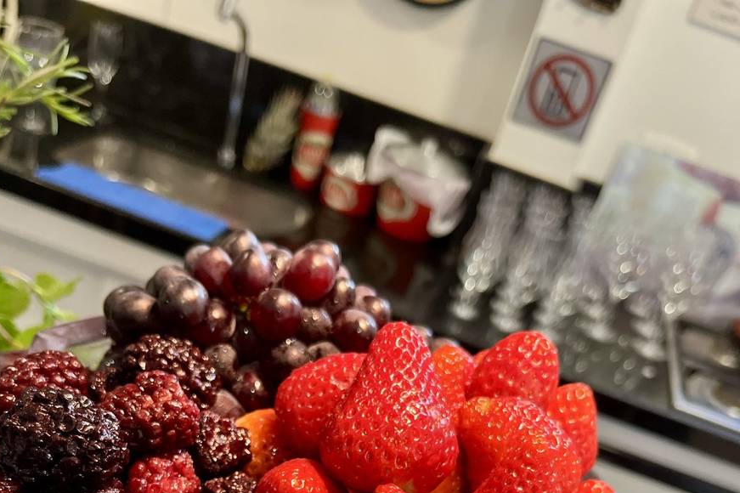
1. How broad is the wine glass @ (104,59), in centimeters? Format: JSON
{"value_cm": 6.0}
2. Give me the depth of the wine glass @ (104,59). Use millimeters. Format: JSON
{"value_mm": 2206}
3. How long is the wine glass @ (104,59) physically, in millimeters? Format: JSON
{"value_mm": 193}
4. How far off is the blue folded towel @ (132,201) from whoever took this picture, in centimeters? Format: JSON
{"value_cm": 203.4}
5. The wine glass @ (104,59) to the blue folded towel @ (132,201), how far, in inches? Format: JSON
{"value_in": 13.6}
